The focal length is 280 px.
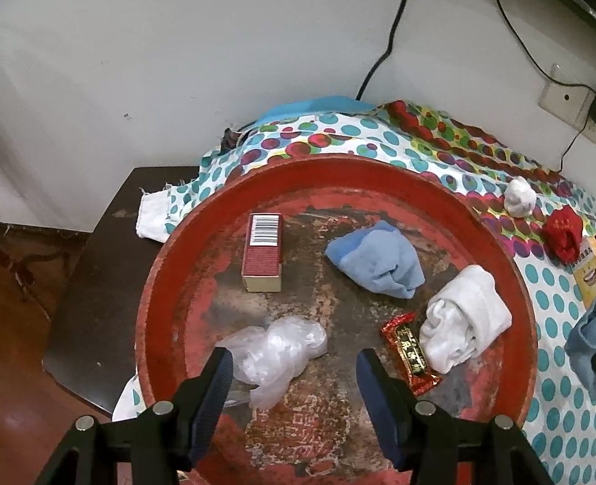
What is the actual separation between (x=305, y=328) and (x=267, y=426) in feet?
0.261

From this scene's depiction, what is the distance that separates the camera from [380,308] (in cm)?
22.3

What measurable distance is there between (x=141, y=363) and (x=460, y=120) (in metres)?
0.506

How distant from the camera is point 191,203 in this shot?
17.69 inches

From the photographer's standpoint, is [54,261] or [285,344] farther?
[54,261]

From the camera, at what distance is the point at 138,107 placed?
447mm

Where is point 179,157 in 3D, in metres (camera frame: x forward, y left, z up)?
(0.547, 0.253, 0.190)

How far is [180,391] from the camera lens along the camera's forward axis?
7.8 cm

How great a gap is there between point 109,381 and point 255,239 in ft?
1.071

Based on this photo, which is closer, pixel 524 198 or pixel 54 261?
pixel 524 198

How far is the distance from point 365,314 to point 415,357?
0.057m

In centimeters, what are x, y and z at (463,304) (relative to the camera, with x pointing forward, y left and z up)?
(17.7, -12.3, -4.2)

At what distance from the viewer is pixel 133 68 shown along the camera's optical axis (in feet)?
1.222

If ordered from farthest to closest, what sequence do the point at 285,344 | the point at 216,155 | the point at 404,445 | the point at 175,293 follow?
the point at 216,155 → the point at 175,293 → the point at 285,344 → the point at 404,445

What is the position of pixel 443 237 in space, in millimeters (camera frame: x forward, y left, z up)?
(265, -151, 9)

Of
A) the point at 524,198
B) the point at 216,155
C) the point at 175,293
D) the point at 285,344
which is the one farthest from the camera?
the point at 216,155

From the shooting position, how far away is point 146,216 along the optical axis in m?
0.477

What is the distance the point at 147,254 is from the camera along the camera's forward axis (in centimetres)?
43.5

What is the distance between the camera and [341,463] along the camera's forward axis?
151 millimetres

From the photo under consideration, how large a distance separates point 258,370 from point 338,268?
4.31 inches

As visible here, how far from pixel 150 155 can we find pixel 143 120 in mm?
97

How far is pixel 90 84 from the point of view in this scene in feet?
1.289

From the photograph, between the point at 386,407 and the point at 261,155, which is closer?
the point at 386,407
